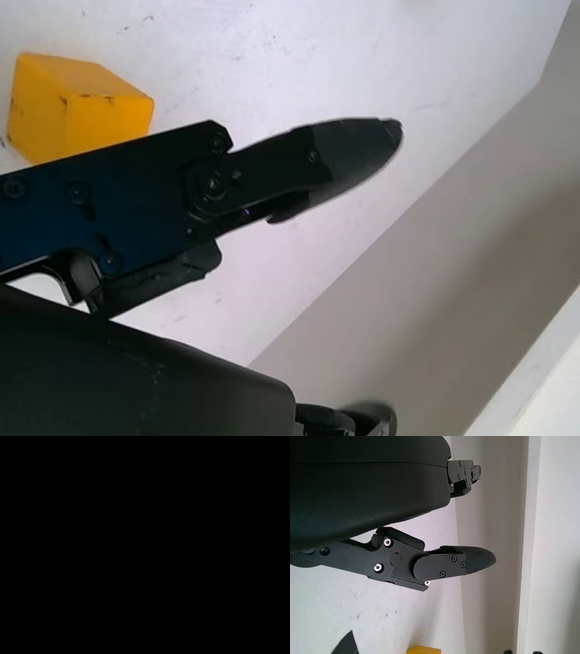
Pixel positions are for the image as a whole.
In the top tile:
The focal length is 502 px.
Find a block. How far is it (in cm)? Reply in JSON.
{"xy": [75, 106], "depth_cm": 21.9}
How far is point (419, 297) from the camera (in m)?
0.799
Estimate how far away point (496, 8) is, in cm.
58.5
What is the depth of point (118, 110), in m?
0.236
